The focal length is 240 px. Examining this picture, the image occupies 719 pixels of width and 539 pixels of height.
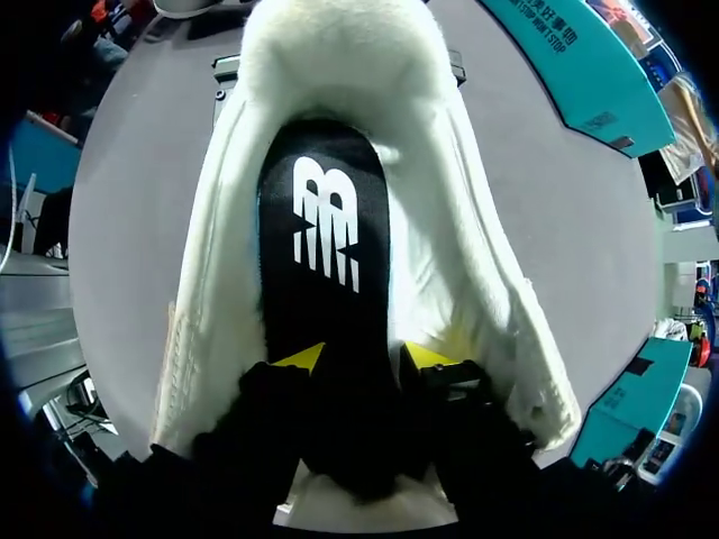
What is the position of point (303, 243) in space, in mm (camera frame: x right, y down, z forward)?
(-25, -7, 97)

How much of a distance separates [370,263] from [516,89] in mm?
243

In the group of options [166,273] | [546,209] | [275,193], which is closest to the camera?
[275,193]

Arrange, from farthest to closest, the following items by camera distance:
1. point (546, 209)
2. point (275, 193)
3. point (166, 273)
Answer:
point (546, 209), point (166, 273), point (275, 193)

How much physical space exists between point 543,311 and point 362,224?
0.166m

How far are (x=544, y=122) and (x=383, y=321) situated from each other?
25.1cm

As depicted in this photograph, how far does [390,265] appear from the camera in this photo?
103mm

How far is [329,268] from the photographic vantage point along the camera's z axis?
9.9cm

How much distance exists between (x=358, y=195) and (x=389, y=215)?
0.016 meters

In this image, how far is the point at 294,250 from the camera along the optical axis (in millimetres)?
96

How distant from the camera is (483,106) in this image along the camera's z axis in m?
0.155

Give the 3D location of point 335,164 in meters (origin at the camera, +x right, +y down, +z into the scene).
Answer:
(-0.013, -0.041, 0.097)

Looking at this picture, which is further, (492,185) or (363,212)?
(492,185)

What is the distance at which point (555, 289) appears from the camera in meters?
0.154

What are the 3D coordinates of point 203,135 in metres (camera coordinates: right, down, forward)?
(-0.122, -0.094, 0.133)

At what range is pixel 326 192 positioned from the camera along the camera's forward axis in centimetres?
9.7

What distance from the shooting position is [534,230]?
153mm

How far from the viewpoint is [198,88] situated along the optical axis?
5.21 inches

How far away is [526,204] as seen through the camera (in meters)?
0.153

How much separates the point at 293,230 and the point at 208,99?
0.163 metres

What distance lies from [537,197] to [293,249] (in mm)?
189

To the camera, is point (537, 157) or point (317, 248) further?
point (537, 157)
